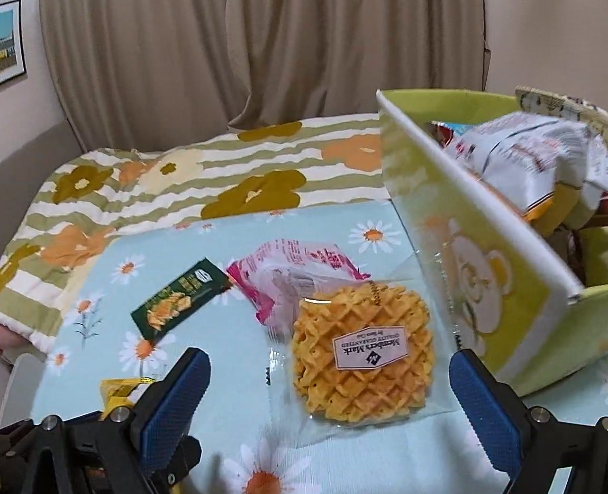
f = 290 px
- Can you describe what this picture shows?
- A gripper reaches over a table with a daisy-patterned cloth, where several wrapped snacks lie beside an open box of packets, with a bed and curtains behind.
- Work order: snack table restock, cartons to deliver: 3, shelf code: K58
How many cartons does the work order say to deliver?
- The work order says to deliver 3 cartons.
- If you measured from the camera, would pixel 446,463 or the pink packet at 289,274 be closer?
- pixel 446,463
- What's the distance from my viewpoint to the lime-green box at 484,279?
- 4.8 inches
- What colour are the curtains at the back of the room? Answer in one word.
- Brown
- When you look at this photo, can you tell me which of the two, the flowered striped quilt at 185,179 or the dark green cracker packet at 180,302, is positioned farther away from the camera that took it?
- the flowered striped quilt
